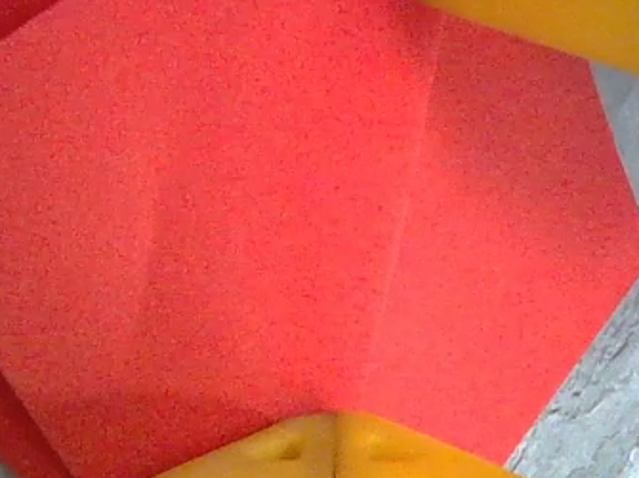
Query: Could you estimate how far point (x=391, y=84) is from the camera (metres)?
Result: 0.09 m
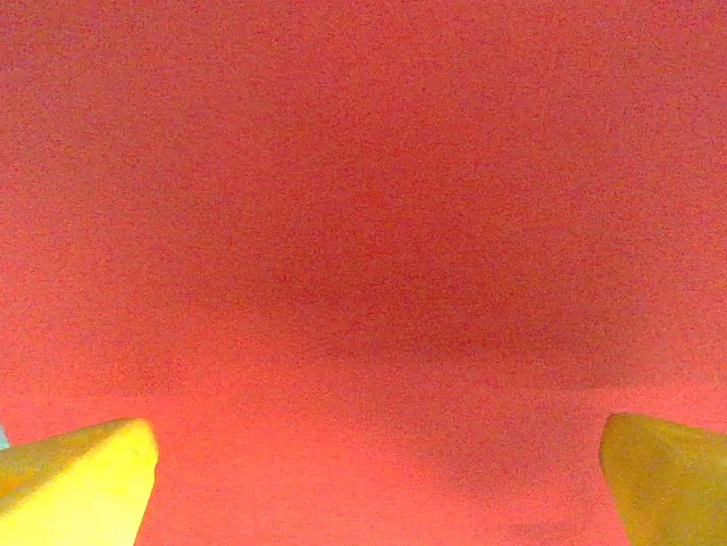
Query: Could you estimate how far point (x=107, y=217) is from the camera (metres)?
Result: 0.09 m
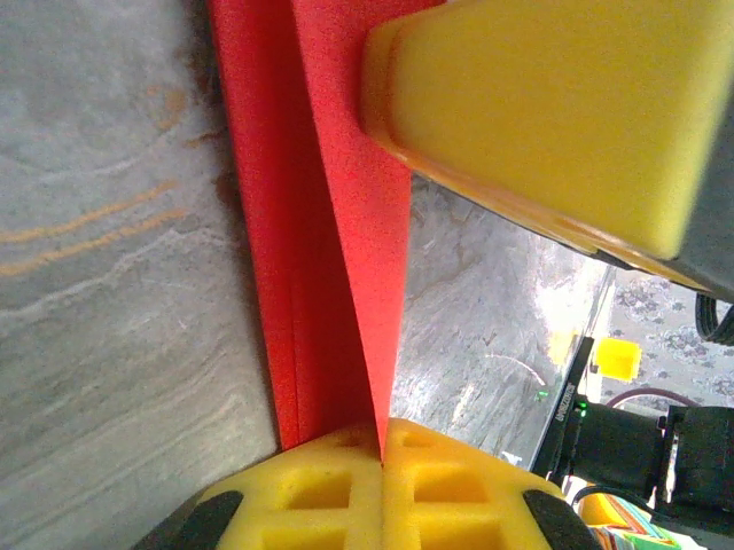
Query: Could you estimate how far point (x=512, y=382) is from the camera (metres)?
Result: 0.21 m
